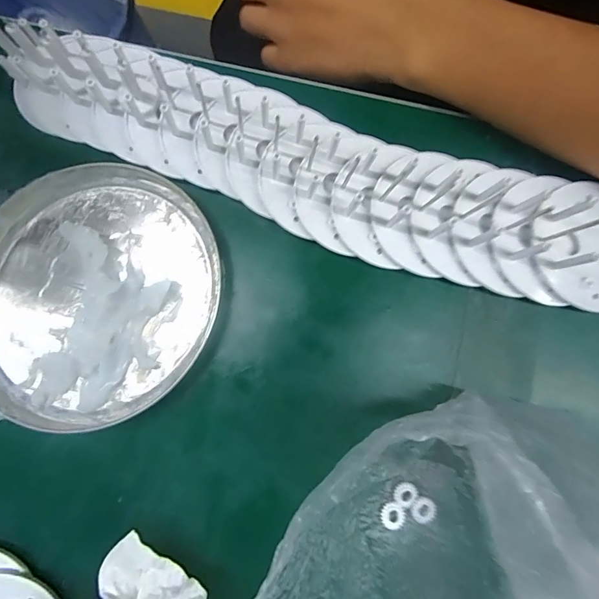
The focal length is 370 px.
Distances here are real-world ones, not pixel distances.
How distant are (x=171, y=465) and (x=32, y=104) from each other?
0.204 m

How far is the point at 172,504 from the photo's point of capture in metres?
0.180

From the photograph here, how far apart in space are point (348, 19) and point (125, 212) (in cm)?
15.4

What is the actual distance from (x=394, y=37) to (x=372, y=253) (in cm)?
11.0

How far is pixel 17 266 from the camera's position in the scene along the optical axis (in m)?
0.203

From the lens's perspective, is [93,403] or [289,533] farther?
[93,403]

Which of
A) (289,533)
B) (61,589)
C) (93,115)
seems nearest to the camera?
(289,533)

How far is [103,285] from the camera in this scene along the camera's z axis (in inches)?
7.50

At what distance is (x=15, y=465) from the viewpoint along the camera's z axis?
0.631 feet

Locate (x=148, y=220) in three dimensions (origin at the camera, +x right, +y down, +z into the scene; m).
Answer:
(-0.079, -0.043, 0.200)

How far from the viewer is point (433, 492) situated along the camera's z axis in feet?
0.542

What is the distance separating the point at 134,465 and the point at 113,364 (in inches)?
1.89

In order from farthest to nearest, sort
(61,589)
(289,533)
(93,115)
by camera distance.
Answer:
(93,115)
(61,589)
(289,533)

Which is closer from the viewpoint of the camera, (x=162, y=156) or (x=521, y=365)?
(x=521, y=365)

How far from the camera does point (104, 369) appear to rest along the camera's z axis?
0.187 metres

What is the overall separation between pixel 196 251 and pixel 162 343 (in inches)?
1.90

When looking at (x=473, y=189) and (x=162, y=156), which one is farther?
(x=162, y=156)

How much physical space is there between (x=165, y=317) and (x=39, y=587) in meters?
0.119

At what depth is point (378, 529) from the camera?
164 mm

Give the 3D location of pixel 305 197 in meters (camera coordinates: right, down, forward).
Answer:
(0.004, -0.052, 0.182)

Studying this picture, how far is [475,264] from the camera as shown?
173mm

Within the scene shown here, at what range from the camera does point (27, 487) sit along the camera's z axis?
18.9cm

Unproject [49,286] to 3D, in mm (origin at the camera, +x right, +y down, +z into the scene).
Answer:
(-127, -8, 199)
